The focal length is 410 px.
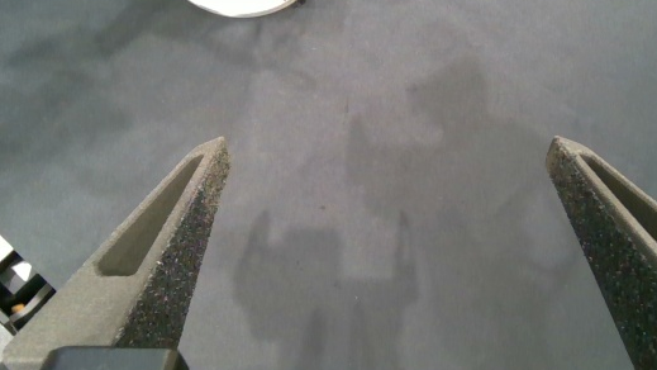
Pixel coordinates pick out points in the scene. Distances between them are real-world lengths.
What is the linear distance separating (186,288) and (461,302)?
10.16 inches

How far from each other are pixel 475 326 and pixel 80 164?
318 mm

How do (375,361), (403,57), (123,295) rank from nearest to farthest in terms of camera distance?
1. (123,295)
2. (375,361)
3. (403,57)

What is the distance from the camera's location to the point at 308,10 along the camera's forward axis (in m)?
0.327

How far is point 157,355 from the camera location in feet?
0.214

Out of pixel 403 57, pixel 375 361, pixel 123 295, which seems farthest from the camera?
pixel 403 57

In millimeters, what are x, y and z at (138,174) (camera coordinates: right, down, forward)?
(-141, -8, 312)

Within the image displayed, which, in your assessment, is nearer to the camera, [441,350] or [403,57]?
[441,350]

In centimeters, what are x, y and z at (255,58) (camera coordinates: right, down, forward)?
(-5.7, -9.9, 32.3)

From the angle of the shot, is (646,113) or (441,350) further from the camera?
(646,113)

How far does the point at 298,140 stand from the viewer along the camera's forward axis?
0.317 m

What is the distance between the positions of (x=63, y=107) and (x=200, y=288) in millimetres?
171

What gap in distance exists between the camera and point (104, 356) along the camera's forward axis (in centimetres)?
6.5

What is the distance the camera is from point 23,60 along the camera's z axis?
1.047 ft

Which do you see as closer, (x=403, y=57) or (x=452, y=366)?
(x=452, y=366)

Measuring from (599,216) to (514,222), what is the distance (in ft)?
0.773

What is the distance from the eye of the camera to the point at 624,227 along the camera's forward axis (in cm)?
8.6

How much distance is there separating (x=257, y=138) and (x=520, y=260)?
224 millimetres

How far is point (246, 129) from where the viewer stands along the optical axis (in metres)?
0.317

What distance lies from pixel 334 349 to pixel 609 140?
0.903 feet

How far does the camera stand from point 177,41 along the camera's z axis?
323mm

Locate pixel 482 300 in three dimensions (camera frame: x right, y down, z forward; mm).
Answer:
(118, 88, 309)

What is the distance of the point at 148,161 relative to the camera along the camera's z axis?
0.313 m
